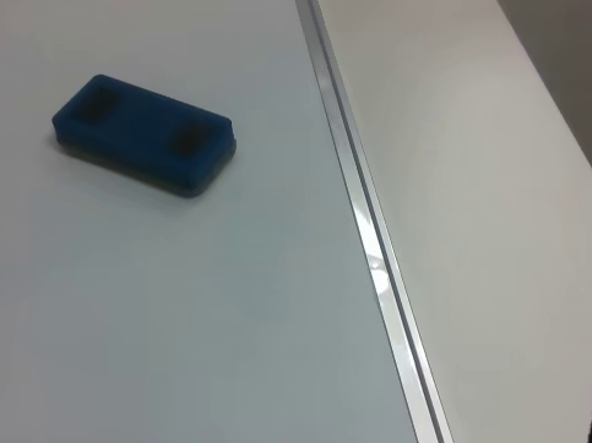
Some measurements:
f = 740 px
Q1. Which one's nearer, the spot at (226, 1) or the spot at (386, 154)? Answer in JSON.
A1. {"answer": "spot at (386, 154)"}

Q2. I'm trying to figure out if the spot at (72, 18) or the spot at (341, 348) is closer to the camera. Which? Answer in JSON.
A2. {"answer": "spot at (341, 348)"}

Q3. Which is the far one, the spot at (3, 410) or the spot at (152, 214)? Answer in JSON.
A3. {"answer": "spot at (152, 214)"}

Q4. So how far away from us is the spot at (546, 269) in this picture, in centimetres? Answer in JSON.
A4. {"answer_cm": 44.1}

